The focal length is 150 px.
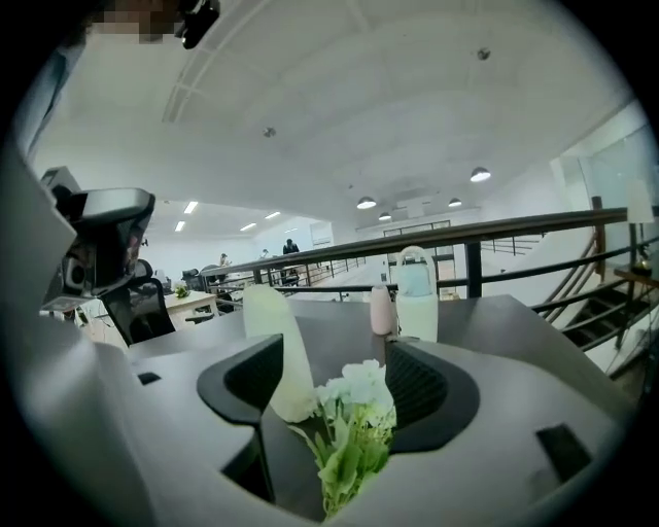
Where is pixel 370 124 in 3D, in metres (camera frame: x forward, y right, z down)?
(2.712, 0.884, -3.005)

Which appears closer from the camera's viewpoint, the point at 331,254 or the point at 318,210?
the point at 331,254

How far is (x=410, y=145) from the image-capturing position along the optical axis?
3359 millimetres

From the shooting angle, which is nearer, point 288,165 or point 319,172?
point 288,165

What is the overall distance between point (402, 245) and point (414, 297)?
0.437 metres

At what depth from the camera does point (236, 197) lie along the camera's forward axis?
273.1cm

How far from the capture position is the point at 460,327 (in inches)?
13.54

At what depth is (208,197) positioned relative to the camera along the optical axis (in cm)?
226.6

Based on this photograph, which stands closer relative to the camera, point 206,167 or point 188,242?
point 206,167

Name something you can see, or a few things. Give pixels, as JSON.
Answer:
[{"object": "flowers", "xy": [356, 412]}, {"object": "vase", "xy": [292, 369]}]

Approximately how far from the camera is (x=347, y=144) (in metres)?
3.375

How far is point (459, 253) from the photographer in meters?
6.153

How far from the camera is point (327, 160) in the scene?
12.881 feet

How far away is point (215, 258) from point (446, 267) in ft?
37.680

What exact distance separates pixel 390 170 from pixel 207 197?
5159 millimetres

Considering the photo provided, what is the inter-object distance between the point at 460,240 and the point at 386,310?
1.566ft

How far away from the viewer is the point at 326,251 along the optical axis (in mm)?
857

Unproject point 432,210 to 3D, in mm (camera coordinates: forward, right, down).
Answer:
(5999, 4572, -2227)
